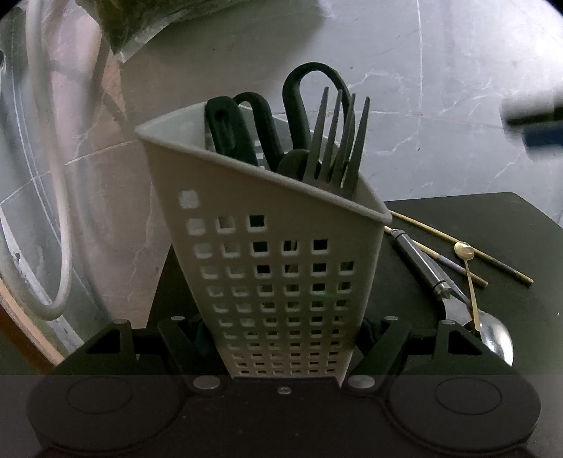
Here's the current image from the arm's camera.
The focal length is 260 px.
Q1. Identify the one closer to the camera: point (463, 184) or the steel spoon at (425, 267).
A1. The steel spoon at (425, 267)

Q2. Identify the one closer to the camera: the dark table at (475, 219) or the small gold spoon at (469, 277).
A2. The small gold spoon

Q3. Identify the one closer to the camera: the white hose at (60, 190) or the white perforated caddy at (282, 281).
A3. The white perforated caddy

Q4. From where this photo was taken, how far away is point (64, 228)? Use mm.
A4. About 272 mm

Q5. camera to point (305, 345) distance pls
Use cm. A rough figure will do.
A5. About 10 cm

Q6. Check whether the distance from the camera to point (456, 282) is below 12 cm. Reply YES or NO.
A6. NO

